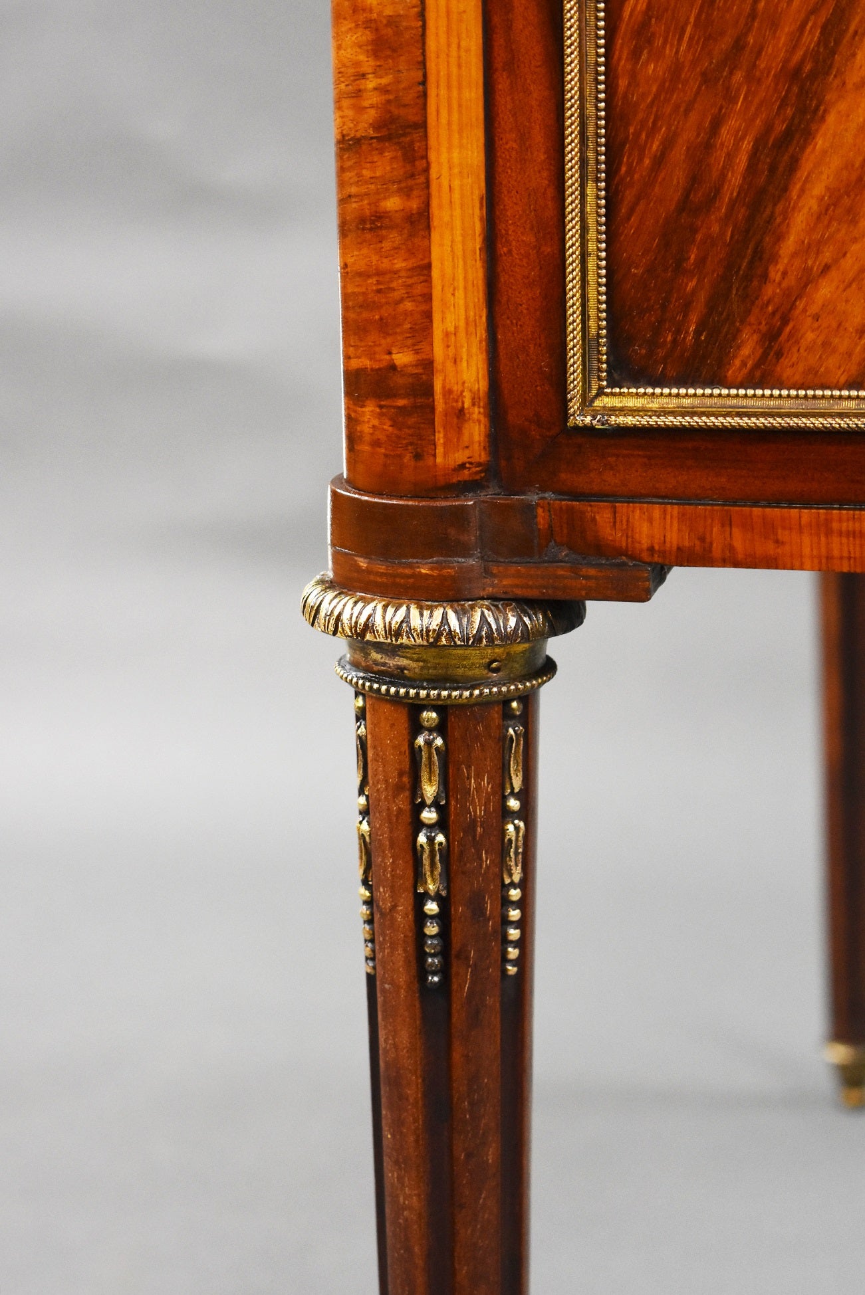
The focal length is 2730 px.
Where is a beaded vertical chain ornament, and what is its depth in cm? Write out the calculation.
Position in the image: (363, 830)
Endpoints: (358, 693), (370, 973)
Size in pixels = √((370 - 358)² + (973 - 693)²) = 280 px
Real size ≈ 6.8 cm
Distance from the camera = focal length × real size / size in pixels = 2730 × 6.8 / 280 = 66.3 cm
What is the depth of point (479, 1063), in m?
0.66
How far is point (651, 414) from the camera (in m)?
0.61
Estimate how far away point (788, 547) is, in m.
0.61
